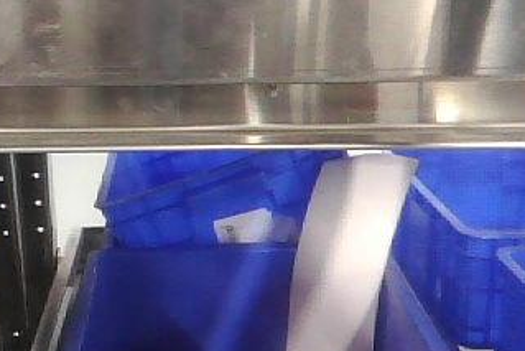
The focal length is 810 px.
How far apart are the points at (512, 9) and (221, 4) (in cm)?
12.4
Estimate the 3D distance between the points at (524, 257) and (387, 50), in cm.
74.0
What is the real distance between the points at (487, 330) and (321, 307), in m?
0.273
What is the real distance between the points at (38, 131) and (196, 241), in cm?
63.2
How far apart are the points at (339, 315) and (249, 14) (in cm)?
65.3
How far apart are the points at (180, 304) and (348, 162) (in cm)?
26.3
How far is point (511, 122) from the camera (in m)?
0.389
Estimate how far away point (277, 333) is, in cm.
97.8
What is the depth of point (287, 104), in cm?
38.5
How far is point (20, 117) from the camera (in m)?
0.389
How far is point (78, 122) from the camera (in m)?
0.390
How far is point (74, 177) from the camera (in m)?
2.161
